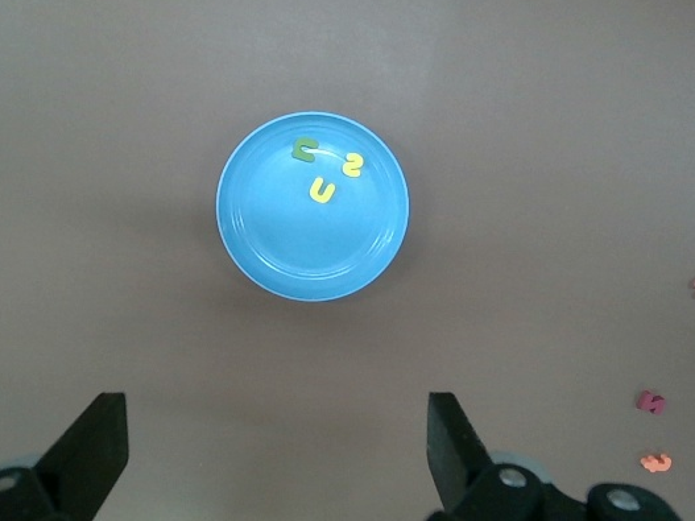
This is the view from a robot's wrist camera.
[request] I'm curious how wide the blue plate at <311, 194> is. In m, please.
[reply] 0.197 meters
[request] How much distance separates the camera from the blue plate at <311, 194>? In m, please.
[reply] 0.541 meters
